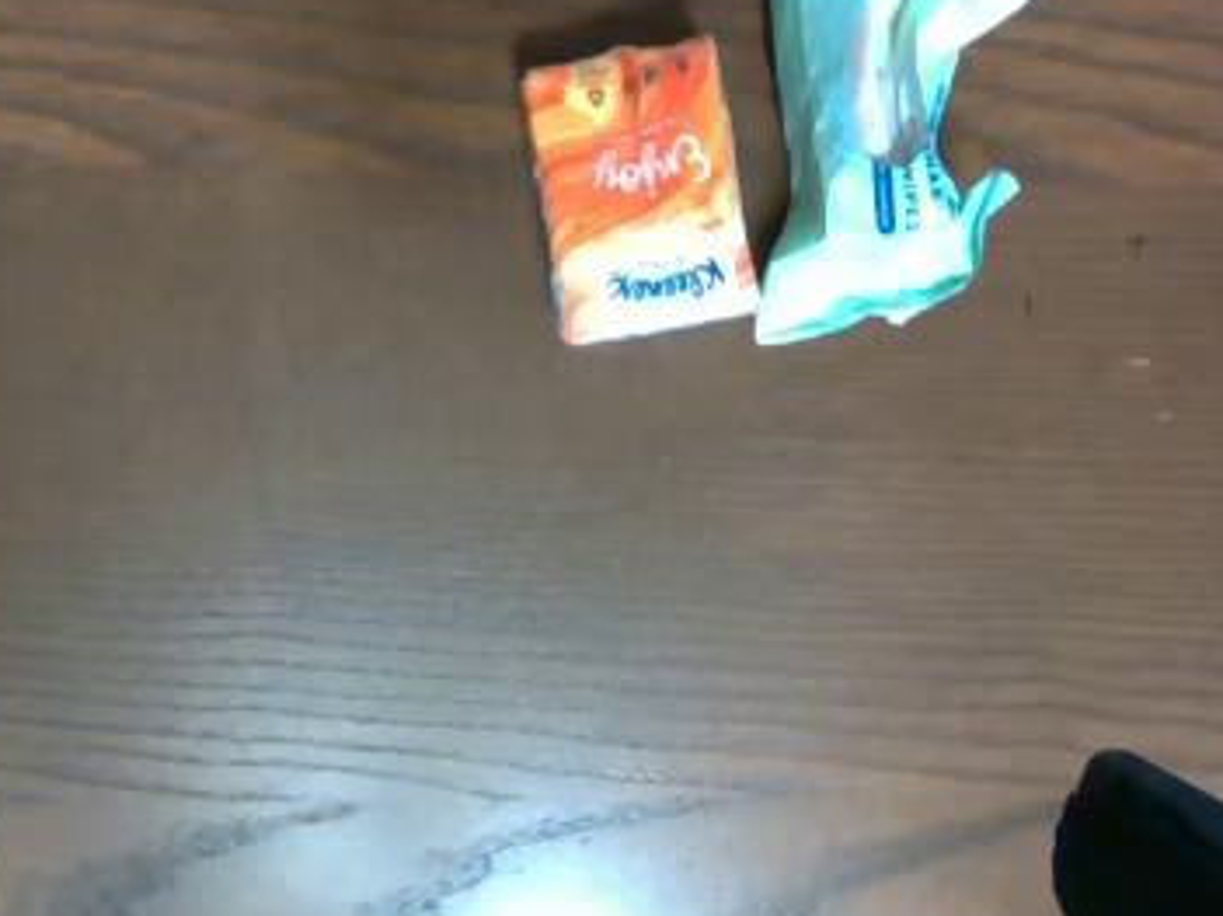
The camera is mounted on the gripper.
> Work out how far the teal wrapper near 886,109 is from the camera's viewpoint. In cm, please. Digits only.
28.6
> The orange packet near 635,186: how long (cm)? Digits only.
7.5
> Report the depth value at the brown table near 266,590. In cm, please. Digits only.
32.3
> how wide the orange packet near 635,186 is (cm)? Digits only.
5.1
